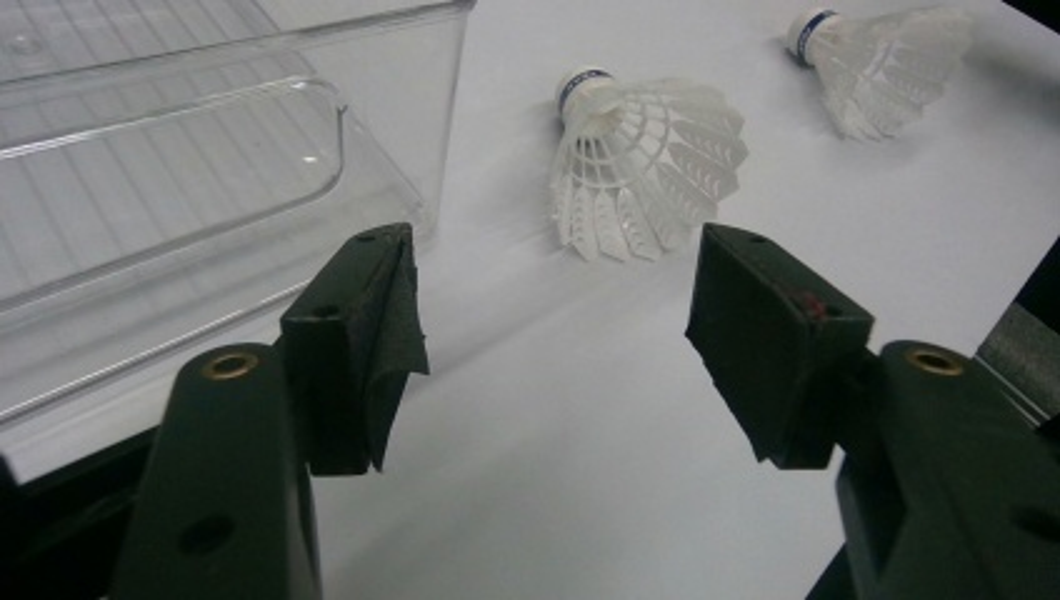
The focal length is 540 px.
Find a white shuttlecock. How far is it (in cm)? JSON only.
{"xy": [653, 151], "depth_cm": 20.9}
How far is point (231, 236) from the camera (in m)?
0.161
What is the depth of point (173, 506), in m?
0.053
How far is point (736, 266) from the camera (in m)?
0.094
